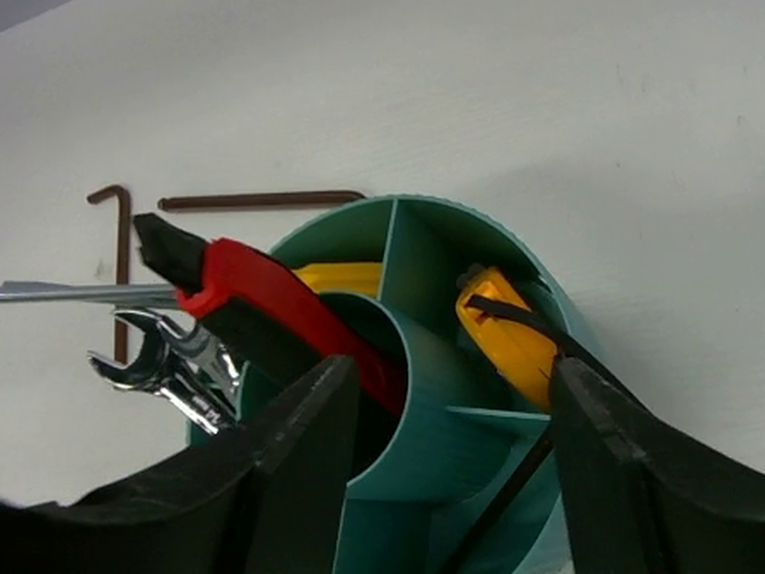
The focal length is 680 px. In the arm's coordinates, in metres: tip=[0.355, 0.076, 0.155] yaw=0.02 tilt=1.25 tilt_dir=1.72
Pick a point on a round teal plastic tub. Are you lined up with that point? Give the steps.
Round teal plastic tub: pixel (461, 438)
Going straight down, the gripper lands at: (526, 412)
Error right in the image ≈ -0.027 m
Error up in the image ≈ -0.003 m
Image right, in the arm's axes = (cos(yaw), sin(yaw)) = (cos(0.02), sin(0.02)) = (1.000, 0.020)
Image up, in the arm's axes = (-sin(yaw), cos(yaw)) = (-0.020, 1.000)
Move = error right * image right + error up * image up = -0.027 * (1.000, 0.020) + (-0.003) * (-0.020, 1.000) = (-0.027, -0.004) m
Target = tip + move = (0.355, 0.076) + (-0.027, -0.004) = (0.328, 0.072) m
Length of the move = sqrt((-0.027)^2 + (-0.004)^2) = 0.027 m
Lined up (within 0.02 m)? 0.027 >= 0.02, so no
